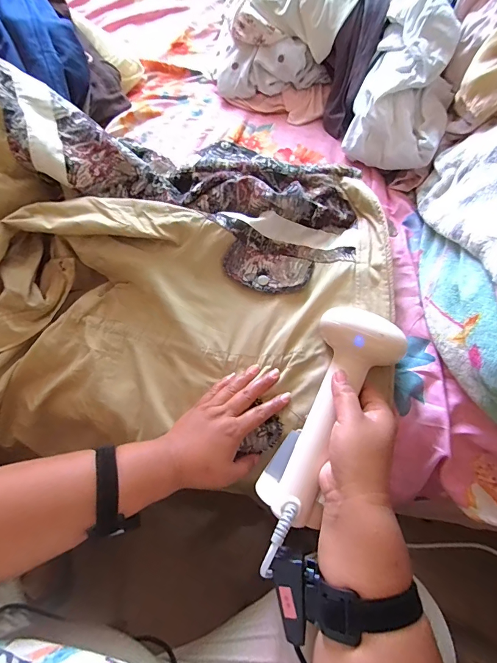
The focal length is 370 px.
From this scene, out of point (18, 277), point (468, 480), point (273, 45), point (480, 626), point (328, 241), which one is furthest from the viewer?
point (480, 626)

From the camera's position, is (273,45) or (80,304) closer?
(80,304)

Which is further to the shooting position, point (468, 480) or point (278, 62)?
point (278, 62)

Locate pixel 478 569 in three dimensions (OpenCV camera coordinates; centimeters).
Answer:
(49.5, 51.2, 82.5)

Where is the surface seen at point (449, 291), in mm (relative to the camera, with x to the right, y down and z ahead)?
(246, -49, 456)

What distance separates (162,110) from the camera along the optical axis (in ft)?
2.458

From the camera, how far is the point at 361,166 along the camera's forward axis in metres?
0.655

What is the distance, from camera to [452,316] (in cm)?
45.1

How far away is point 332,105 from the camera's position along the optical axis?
2.281 feet

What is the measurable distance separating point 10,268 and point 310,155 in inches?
20.88

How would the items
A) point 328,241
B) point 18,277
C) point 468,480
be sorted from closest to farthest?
point 468,480, point 18,277, point 328,241

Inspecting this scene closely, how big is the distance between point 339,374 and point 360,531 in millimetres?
141

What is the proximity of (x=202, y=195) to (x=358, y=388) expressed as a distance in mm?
364

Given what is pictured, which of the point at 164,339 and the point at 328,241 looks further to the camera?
the point at 328,241

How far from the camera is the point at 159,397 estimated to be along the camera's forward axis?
1.655 feet

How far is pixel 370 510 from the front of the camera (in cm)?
31.2

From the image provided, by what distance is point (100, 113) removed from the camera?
70.3cm

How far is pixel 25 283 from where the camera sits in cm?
49.7

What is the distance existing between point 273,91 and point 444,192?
0.424 m

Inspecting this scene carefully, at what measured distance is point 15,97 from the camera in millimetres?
506

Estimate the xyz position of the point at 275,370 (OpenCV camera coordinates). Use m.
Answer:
(0.035, 0.050, 0.493)

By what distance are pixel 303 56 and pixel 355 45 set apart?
10.2cm

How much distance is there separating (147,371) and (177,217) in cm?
22.1
